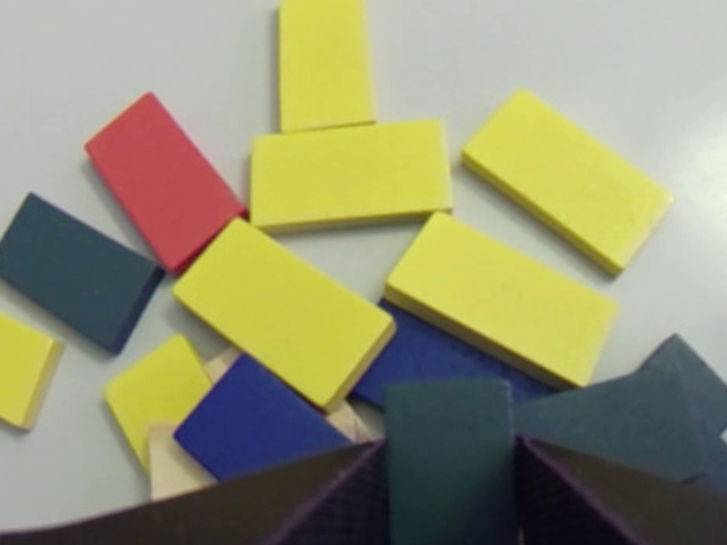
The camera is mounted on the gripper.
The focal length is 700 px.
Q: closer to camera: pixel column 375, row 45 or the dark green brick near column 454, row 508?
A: The dark green brick near column 454, row 508 is closer.
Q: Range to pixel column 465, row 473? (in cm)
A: 12.6 centimetres or so.
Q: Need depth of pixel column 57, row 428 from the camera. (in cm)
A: Approximately 14.1 centimetres.
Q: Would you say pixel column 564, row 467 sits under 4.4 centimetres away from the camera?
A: No
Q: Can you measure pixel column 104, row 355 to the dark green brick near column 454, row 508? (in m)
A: Around 0.080 metres.
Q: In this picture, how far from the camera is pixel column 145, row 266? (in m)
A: That's 0.145 metres.
